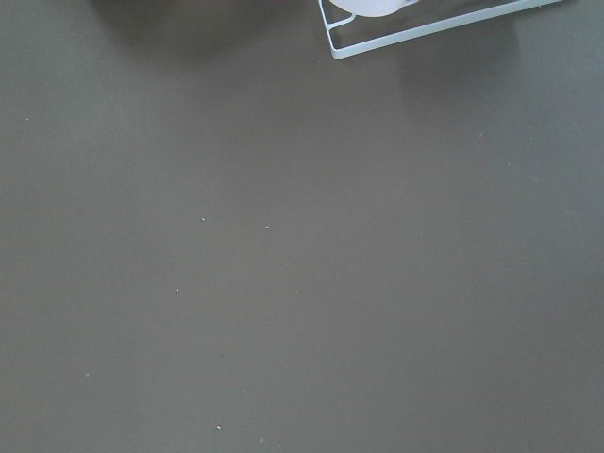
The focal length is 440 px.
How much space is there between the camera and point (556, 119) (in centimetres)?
36.7

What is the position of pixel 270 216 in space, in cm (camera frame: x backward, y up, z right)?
(-38.4, 1.1, -2.8)

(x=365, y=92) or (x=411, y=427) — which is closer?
(x=411, y=427)

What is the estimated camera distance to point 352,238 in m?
0.374

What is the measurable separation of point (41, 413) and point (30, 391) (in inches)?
0.89

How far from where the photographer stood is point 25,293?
0.400m

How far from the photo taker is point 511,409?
343 millimetres

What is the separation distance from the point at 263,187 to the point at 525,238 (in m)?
0.222

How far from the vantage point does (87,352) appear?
0.386 metres

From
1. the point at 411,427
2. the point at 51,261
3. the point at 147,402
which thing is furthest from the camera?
the point at 51,261

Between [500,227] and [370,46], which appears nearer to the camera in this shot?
[500,227]

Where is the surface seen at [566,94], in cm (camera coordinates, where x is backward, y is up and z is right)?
(-36.9, 11.3, 22.3)

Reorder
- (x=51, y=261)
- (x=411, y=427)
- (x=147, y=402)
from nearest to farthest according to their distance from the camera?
(x=411, y=427), (x=147, y=402), (x=51, y=261)

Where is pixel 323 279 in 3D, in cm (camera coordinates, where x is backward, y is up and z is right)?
(-37.2, -4.3, 1.8)

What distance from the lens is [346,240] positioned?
0.374m

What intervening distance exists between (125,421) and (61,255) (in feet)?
0.521

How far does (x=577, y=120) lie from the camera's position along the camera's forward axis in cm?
36.5

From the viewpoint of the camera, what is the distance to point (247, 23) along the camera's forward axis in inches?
16.11

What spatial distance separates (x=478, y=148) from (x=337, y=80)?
0.136 m

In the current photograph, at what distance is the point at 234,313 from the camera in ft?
1.235

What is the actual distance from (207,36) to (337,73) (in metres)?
0.129

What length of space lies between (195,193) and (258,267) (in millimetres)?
88

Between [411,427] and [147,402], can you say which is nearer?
[411,427]
